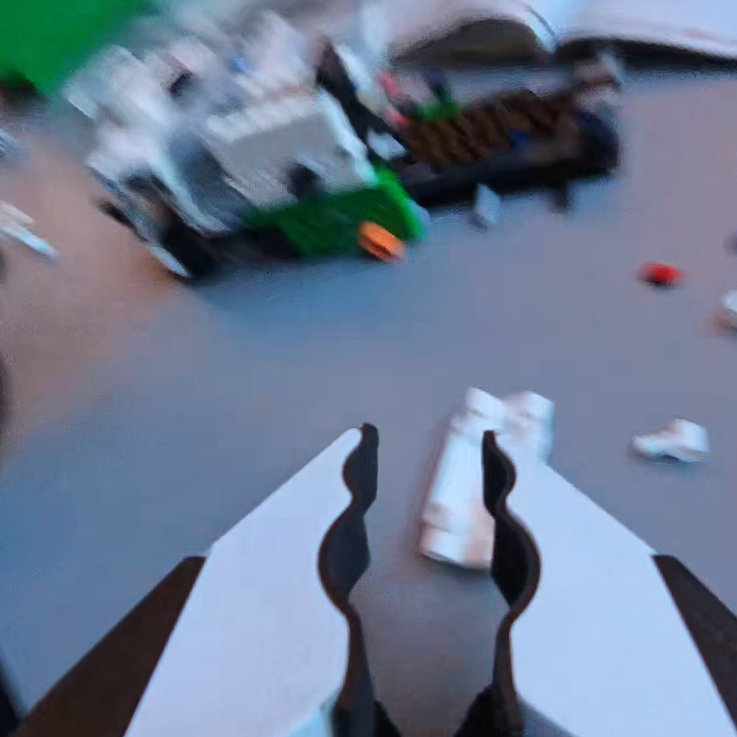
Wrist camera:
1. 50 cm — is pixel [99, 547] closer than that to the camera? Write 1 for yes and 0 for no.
1
